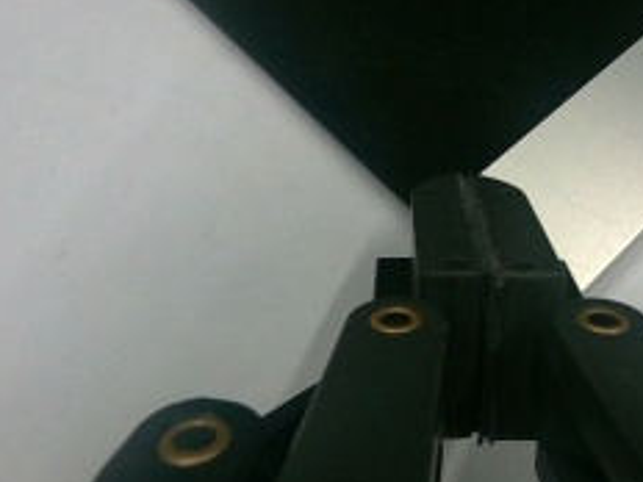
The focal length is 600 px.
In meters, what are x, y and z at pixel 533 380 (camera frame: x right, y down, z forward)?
(0.028, 0.019, 0.076)

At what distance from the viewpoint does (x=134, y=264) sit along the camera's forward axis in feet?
0.380

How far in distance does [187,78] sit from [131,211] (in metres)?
0.032

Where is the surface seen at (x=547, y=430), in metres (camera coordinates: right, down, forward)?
(0.029, 0.025, 0.074)

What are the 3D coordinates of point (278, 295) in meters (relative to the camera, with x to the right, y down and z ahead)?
(-0.007, 0.010, 0.110)

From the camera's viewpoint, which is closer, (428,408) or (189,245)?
(428,408)

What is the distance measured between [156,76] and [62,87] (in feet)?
0.062

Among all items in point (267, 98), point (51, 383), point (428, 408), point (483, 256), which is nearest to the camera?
point (428, 408)

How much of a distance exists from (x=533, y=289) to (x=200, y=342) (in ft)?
0.195

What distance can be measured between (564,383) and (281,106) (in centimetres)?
8.4

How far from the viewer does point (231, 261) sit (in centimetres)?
11.4

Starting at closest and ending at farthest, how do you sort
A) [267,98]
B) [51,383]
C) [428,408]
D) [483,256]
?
[428,408], [483,256], [51,383], [267,98]

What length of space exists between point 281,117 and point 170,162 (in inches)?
0.92

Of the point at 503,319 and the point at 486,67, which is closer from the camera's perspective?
the point at 503,319

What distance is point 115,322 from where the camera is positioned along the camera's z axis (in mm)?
111

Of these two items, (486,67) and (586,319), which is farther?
(486,67)

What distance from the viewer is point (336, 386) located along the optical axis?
0.063 metres

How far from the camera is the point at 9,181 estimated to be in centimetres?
12.6

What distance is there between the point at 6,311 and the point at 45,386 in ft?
0.053

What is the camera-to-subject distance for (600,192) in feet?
0.369

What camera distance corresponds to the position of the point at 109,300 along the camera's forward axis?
0.113 m

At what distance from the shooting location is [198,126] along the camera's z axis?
128mm

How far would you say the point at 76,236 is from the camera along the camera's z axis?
0.392 feet
